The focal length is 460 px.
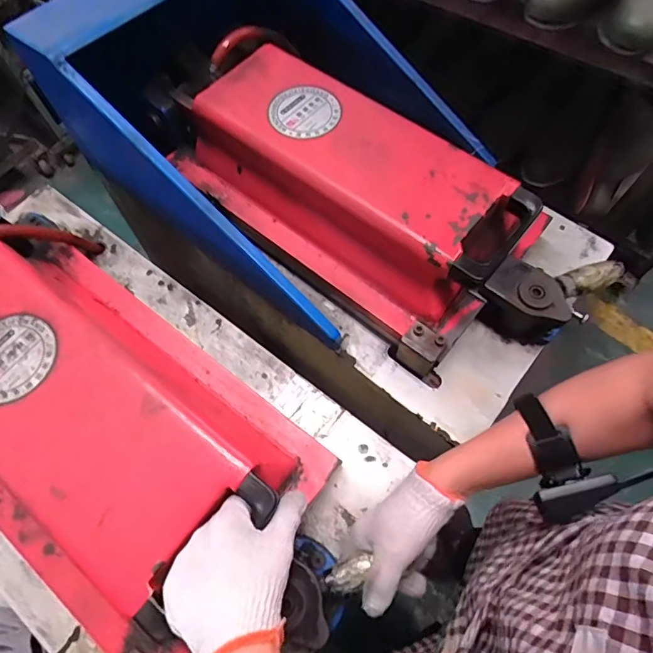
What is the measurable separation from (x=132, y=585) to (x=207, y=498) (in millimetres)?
88

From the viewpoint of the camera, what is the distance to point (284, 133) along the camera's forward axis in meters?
0.609

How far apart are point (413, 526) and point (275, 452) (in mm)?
168

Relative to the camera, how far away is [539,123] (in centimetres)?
85.6

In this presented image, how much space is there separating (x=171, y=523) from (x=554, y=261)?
0.604 m

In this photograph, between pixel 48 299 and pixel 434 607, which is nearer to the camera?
pixel 48 299

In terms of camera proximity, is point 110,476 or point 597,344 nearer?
point 110,476

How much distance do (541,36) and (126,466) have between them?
2.297 ft

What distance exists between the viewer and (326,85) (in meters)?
0.637

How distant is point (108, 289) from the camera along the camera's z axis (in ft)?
2.022

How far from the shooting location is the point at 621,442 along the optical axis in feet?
1.324

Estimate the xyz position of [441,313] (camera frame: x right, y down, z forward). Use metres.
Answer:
(0.143, -0.017, 0.572)

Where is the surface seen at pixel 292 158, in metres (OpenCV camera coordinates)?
(-0.043, -0.216, 0.590)

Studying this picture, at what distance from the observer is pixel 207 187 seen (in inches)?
27.26

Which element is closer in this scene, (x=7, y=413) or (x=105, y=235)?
(x=7, y=413)

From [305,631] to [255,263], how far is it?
1.306 ft

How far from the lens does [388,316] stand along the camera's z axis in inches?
23.38

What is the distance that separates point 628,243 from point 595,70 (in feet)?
3.744

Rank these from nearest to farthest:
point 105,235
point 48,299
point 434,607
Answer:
1. point 48,299
2. point 105,235
3. point 434,607

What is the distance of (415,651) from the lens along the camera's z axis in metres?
0.628

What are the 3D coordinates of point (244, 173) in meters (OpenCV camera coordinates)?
(-0.118, -0.220, 0.660)

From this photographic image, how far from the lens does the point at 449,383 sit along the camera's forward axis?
1.957 ft

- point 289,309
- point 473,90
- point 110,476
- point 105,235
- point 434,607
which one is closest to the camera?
point 110,476
